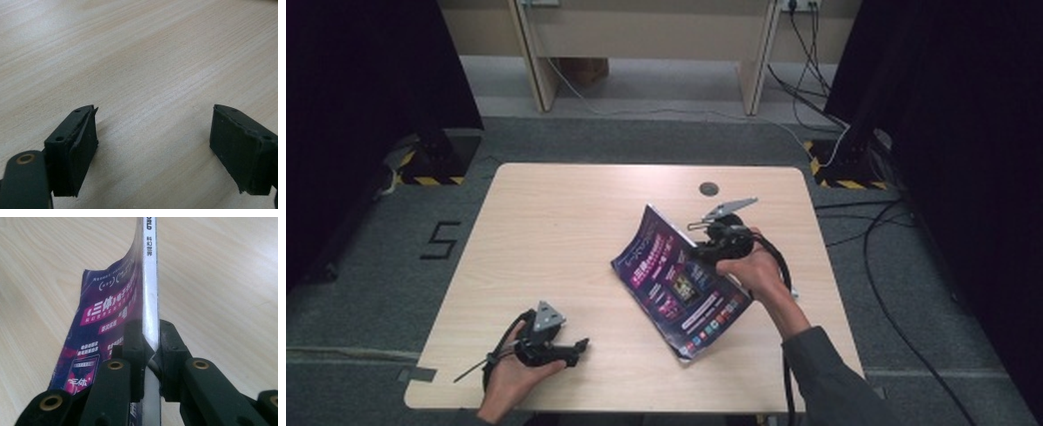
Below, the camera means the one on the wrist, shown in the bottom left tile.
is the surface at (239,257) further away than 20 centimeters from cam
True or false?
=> True
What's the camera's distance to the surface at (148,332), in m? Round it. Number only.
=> 0.09
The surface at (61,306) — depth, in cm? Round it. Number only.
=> 26
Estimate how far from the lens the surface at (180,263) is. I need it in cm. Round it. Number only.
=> 28
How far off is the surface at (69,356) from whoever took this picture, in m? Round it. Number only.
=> 0.22
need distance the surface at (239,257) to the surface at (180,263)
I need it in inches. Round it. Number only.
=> 3
